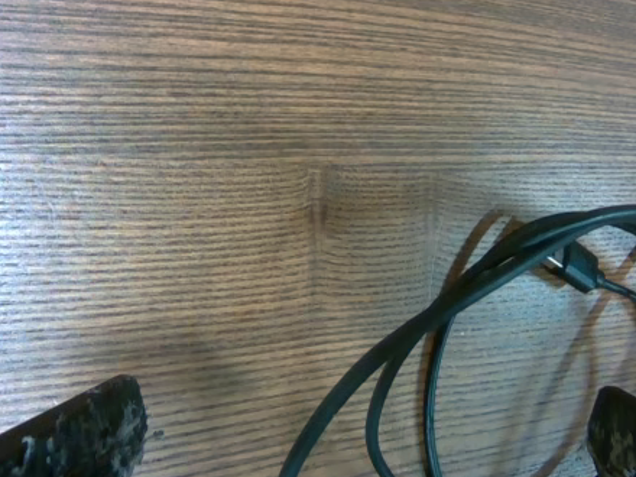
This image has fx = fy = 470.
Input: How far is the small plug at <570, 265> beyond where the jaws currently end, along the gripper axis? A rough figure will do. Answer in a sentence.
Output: In the gripper's forward direction, the gap from the tips to the small plug at <570, 265> measures 7 centimeters.
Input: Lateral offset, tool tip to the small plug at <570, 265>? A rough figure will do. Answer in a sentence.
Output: Measured sideways from the fingers, the position of the small plug at <570, 265> is 7 centimeters to the right.
